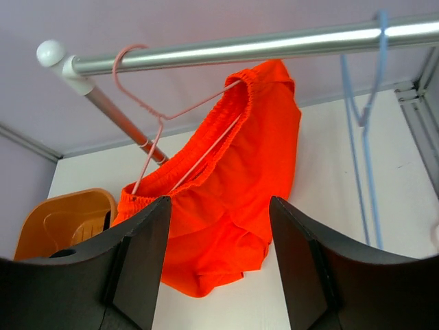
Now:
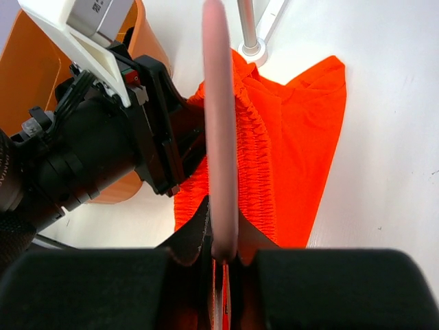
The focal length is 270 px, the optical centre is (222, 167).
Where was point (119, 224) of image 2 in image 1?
out of view
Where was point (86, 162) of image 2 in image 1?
out of view
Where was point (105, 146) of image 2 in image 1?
out of view
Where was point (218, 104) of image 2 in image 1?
moved
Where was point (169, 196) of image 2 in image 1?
out of view
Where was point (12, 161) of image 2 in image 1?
out of view
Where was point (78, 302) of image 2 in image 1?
on the gripper
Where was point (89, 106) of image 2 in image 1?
out of view
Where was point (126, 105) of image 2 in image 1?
out of view
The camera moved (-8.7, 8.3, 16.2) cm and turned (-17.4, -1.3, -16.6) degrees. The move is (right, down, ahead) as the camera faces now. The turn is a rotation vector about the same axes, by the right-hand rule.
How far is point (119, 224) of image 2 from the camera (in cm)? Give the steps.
In image 1: out of view, so can't triangulate
Depth by eye ~ 53.3 cm
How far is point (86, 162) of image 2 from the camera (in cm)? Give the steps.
In image 1: out of view, so can't triangulate
Depth by eye ~ 16.3 cm
